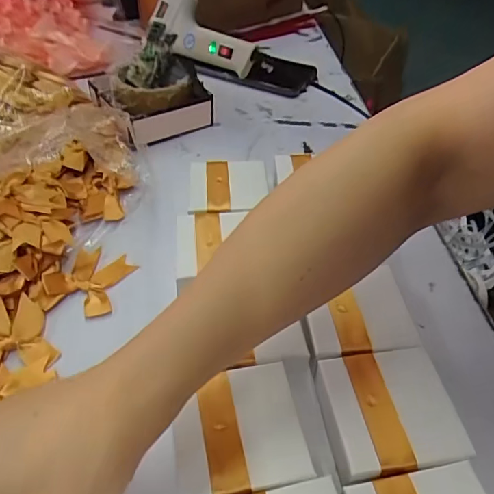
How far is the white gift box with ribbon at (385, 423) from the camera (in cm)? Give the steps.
Edges: (324, 424), (450, 398)
Physical size ≈ 7.5 cm
Apparent size = √((450 − 324)² + (424 − 398)²) = 129 px
Focal length ≈ 480 px
Depth = focal length × physical size / apparent size = 480 × 7.5 / 129 = 27.9 cm
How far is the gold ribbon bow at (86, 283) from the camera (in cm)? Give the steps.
Edges: (124, 254), (85, 318)
Physical size ≈ 5.6 cm
Apparent size = √((124 − 85)² + (318 − 254)²) = 75 px
Depth = focal length × physical size / apparent size = 480 × 5.6 / 75 = 35.8 cm
